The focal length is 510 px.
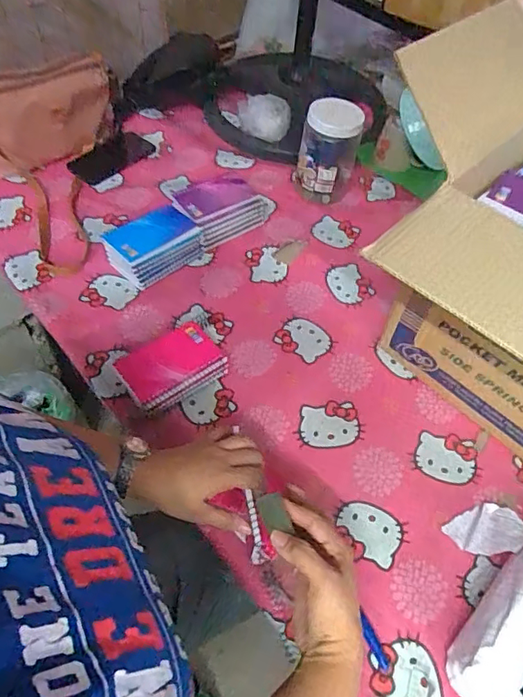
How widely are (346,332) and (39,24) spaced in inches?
28.45

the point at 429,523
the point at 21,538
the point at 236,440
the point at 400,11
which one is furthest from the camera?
the point at 400,11

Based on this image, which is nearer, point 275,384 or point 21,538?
point 21,538

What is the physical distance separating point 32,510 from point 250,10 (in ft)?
4.254

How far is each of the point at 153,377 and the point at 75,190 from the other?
44.8 cm

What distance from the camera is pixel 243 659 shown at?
1.110 m

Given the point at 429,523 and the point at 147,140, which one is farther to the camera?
the point at 147,140

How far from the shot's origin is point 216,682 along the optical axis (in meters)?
1.074

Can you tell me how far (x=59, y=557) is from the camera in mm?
286

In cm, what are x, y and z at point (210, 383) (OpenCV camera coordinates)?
(-7.0, 4.8, 70.3)

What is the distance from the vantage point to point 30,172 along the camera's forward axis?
0.909 metres

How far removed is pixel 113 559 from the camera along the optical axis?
1.043 ft

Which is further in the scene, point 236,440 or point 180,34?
point 180,34

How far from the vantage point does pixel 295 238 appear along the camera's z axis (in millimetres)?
881

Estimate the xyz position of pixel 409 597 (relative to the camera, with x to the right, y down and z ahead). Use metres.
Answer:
(0.166, 0.279, 0.570)

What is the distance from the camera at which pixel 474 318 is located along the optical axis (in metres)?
0.435

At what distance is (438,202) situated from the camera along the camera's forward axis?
52.0 cm

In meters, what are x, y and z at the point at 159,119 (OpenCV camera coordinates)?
(-0.207, -0.465, 1.030)

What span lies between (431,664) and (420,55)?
0.638 metres

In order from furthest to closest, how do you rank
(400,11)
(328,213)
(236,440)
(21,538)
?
1. (400,11)
2. (328,213)
3. (236,440)
4. (21,538)

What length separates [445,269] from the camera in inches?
18.36

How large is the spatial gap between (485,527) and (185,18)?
1181 millimetres

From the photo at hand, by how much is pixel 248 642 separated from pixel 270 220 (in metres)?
0.915
